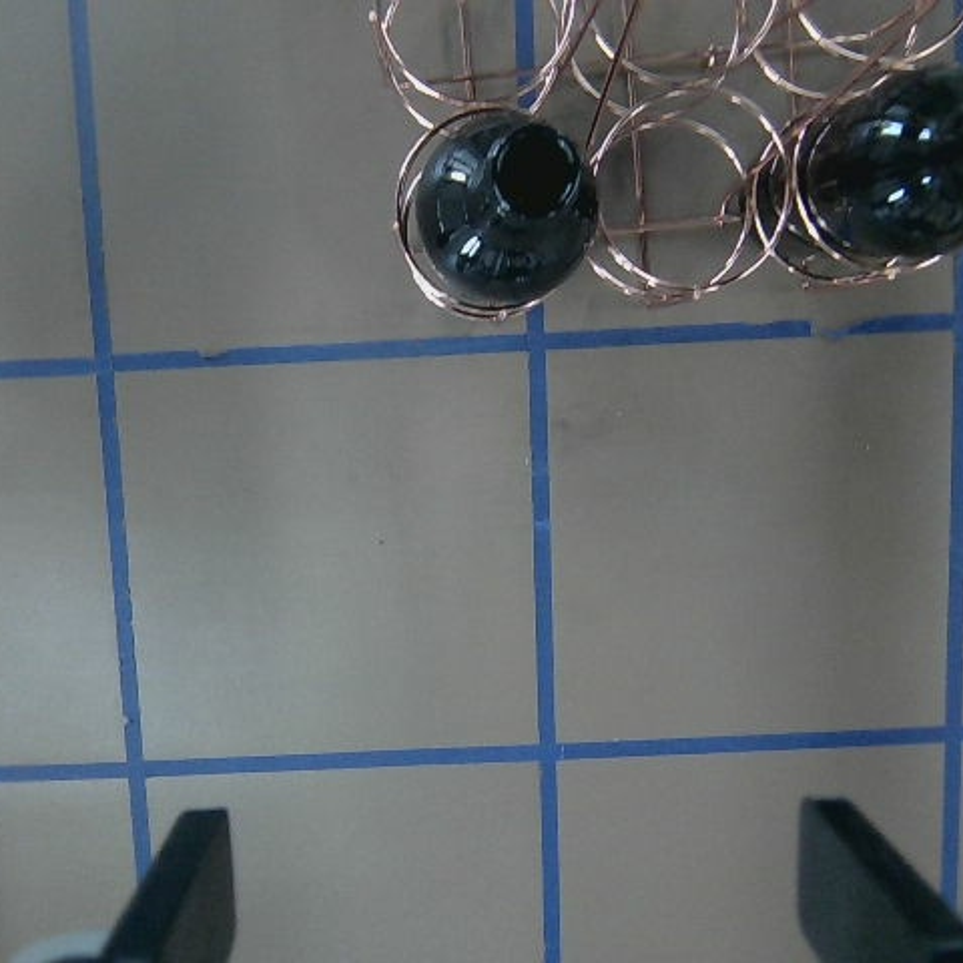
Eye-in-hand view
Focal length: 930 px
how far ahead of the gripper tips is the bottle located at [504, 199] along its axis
Roughly 4.6 inches ahead of the tips.

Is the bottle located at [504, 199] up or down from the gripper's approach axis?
It's up in the gripper's frame.

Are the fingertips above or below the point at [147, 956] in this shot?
In the shot, the fingertips are above the point at [147, 956].

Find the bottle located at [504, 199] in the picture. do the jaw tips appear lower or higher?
In the picture, the jaw tips appear lower than the bottle located at [504, 199].

